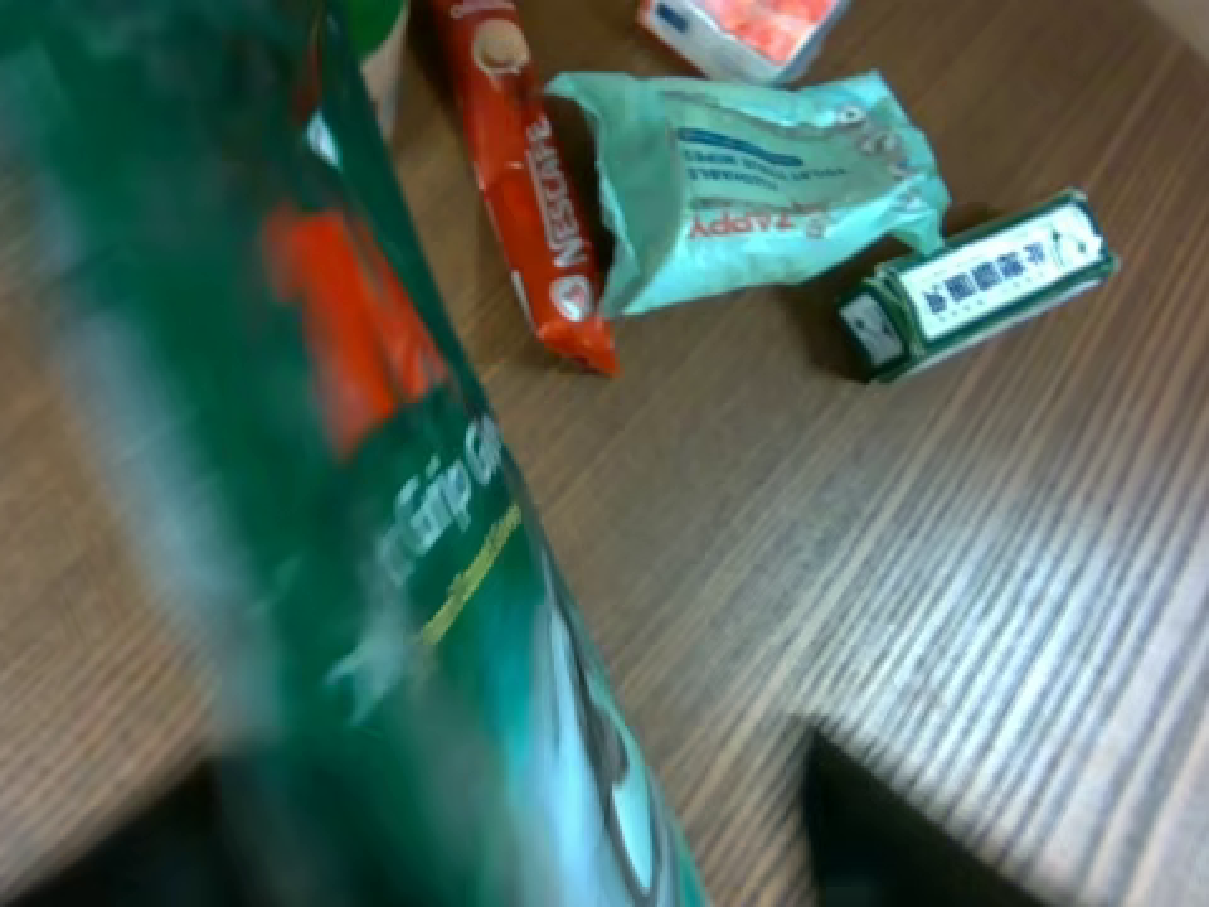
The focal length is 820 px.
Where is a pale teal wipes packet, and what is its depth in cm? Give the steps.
Location: (759, 177)
Opposite edges: (736, 85), (776, 283)
Apparent size = sqrt((776 - 736)**2 + (283 - 85)**2) = 202 px
True size ~ 6.4 cm
Depth = focal length * true size / apparent size = 820 * 6.4 / 202 = 26.0 cm
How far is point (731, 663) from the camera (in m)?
0.247
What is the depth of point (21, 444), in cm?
21.5
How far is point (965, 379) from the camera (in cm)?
29.0
